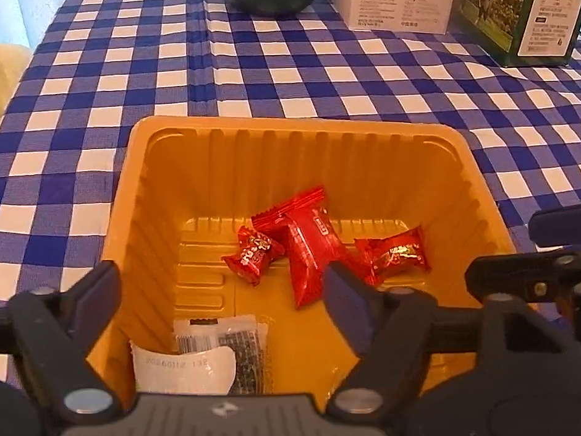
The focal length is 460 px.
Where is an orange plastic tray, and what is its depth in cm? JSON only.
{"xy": [196, 177], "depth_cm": 28.9}
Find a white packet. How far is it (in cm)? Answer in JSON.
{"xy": [199, 372], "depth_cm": 19.3}
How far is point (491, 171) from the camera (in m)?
0.334
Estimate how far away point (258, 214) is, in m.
0.274
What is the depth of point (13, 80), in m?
0.855
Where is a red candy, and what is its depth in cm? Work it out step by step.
Pixel: (258, 250)
Edges: (239, 276), (266, 235)
Size in pixels = √((266 − 239)² + (276 − 235)²) = 49 px
Physical size ≈ 2.9 cm
Depth = focal length × physical size ÷ size in pixels = 460 × 2.9 ÷ 49 = 27.2 cm
